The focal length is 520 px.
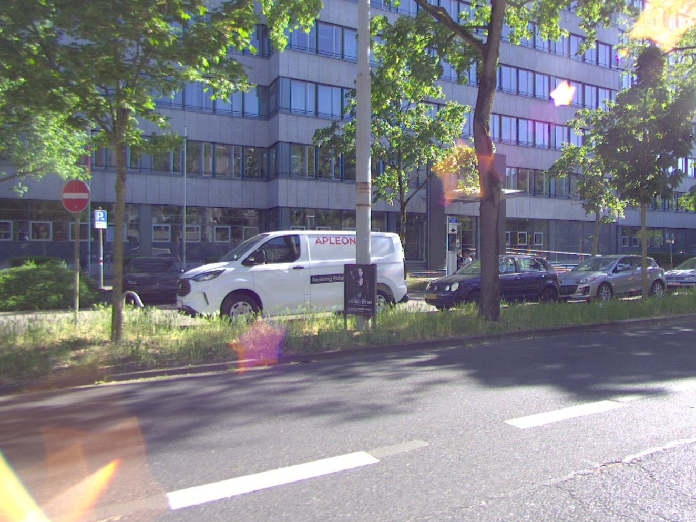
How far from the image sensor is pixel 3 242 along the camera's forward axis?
90.9 feet

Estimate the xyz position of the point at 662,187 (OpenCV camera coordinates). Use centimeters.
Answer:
(844, -189, 1324)

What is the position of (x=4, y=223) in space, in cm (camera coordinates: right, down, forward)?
(-1786, -189, 2842)

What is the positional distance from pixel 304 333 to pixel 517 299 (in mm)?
5747

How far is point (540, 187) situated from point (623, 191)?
2837cm

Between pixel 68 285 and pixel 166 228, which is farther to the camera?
pixel 166 228

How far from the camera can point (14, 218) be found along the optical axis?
28.5m

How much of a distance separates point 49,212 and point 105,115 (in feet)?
97.7

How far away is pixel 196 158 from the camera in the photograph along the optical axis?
36944 mm

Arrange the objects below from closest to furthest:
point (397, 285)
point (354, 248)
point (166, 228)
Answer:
1. point (354, 248)
2. point (397, 285)
3. point (166, 228)

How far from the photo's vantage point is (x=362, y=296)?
9464 millimetres

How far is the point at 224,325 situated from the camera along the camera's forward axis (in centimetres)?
909

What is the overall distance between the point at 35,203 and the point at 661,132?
113 feet

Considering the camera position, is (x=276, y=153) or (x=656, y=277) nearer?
(x=656, y=277)

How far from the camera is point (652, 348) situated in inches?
313

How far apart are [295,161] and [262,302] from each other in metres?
22.7

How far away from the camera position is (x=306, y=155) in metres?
32.1

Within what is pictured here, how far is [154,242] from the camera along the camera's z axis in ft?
101

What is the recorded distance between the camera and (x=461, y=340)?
29.9 ft

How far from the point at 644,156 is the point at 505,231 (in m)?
25.3

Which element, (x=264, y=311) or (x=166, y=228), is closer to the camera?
(x=264, y=311)

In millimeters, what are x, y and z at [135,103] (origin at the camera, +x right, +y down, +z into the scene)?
(-3390, -2429, 8523)

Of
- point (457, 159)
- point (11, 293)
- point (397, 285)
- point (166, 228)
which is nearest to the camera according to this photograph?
point (397, 285)
